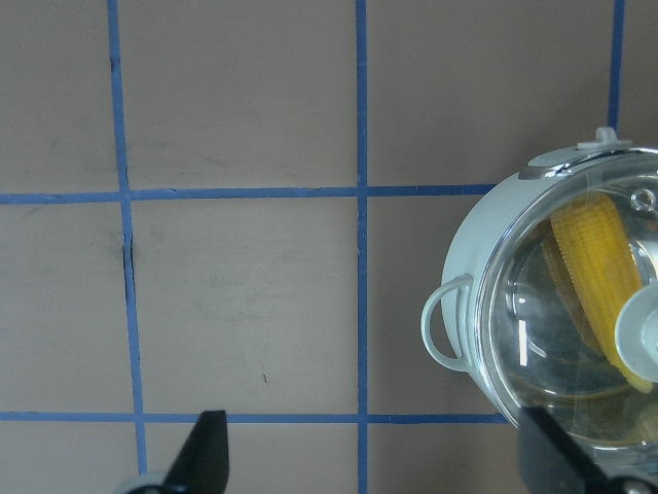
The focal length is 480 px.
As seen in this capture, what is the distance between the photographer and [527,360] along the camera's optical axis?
16.93 inches

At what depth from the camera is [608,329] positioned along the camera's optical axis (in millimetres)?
396

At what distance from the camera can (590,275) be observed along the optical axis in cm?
38.6

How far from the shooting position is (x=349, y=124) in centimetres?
46.5

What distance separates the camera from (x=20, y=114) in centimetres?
47.6

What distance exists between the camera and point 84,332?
0.503 metres

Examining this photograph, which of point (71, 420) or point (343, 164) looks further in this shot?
point (71, 420)

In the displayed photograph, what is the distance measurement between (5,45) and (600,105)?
58.5cm

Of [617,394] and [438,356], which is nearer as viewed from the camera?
[438,356]

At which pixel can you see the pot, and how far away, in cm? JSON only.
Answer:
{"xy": [480, 270], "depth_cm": 34.7}

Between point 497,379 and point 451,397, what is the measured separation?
15.8 cm

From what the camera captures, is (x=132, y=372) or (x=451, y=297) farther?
(x=132, y=372)

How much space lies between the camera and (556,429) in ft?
0.420

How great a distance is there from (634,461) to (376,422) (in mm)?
233

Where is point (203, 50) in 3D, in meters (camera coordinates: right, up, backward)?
(-0.127, 0.189, -0.461)

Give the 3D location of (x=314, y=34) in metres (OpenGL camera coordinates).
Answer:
(-0.019, 0.203, -0.455)

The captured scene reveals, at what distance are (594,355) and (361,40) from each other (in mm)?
360

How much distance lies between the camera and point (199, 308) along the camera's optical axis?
1.624 feet
